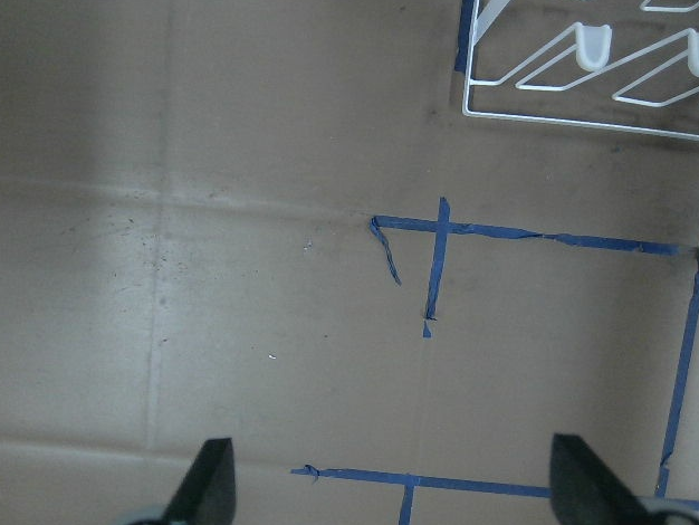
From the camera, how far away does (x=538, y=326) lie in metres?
0.48

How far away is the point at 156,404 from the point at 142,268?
0.13 m

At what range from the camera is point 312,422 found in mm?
488

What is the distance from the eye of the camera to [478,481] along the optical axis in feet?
1.62

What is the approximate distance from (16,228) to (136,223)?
4.31 inches

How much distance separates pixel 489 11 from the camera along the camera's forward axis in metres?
0.38

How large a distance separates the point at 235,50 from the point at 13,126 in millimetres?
207

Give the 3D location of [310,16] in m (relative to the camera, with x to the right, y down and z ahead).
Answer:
(-0.033, -0.212, 0.447)

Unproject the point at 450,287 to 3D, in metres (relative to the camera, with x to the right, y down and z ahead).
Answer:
(0.092, 0.023, 0.474)

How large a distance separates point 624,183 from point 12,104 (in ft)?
1.79

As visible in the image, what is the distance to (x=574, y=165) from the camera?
1.512 ft

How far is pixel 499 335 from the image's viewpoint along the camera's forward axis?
0.48 m

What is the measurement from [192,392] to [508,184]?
0.35m

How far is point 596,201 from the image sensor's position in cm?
46.5

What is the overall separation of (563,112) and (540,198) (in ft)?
0.25

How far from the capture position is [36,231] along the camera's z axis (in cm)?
46.7

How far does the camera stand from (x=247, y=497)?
49.7 cm

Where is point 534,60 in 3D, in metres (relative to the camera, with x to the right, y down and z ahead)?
(0.160, -0.175, 0.448)
